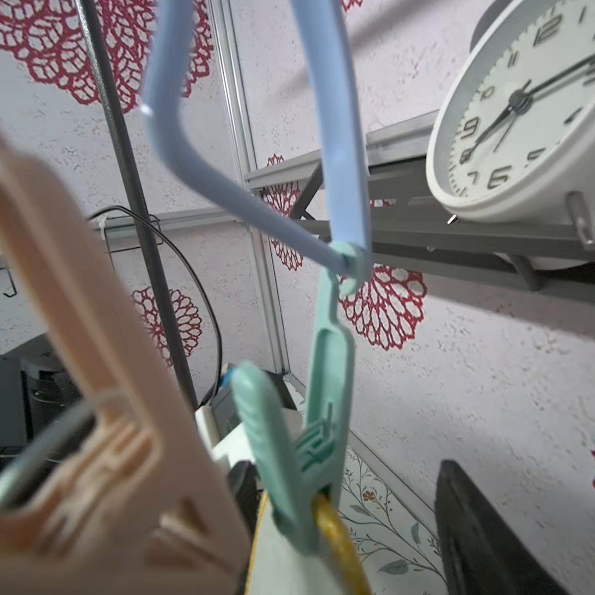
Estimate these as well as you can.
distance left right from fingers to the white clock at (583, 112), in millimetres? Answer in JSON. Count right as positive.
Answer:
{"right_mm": 73}
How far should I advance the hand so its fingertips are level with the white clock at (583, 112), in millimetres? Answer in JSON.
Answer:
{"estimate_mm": 54}
